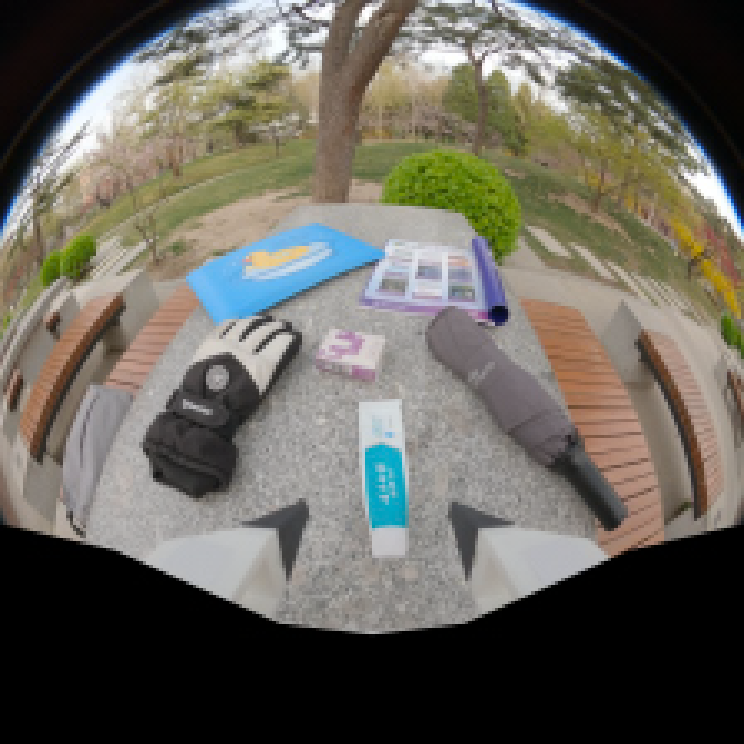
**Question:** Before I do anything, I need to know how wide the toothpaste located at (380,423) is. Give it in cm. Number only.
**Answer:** 4

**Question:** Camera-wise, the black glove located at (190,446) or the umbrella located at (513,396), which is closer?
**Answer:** black glove

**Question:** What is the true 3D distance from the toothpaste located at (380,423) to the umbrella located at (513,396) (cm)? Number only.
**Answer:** 14

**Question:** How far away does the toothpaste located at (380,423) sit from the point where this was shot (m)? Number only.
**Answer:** 0.29

